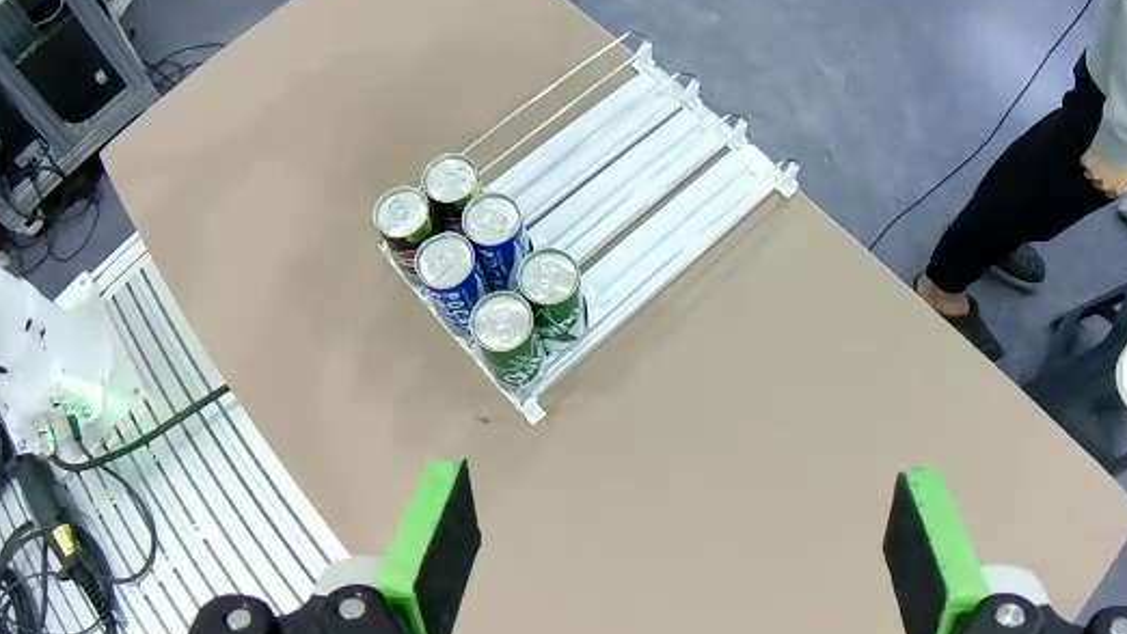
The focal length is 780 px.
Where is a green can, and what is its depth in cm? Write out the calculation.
Pixel: (504, 322)
Edge pixels: (480, 348), (534, 332)
Apparent span = √((534 − 480)² + (348 − 332)²) = 56 px
Real span ≈ 4.6 cm
Distance from the camera = focal length × real span ÷ apparent span = 780 × 4.6 ÷ 56 = 64.1 cm
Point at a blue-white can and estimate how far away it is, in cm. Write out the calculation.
Pixel: (445, 259)
Edge pixels: (425, 291), (480, 277)
Apparent span = √((480 − 425)² + (291 − 277)²) = 57 px
Real span ≈ 4.7 cm
Distance from the camera = focal length × real span ÷ apparent span = 780 × 4.7 ÷ 57 = 64.3 cm
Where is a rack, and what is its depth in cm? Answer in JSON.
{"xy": [637, 184], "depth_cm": 82.7}
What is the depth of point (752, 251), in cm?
80.8
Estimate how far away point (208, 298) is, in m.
0.756
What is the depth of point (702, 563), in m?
0.678
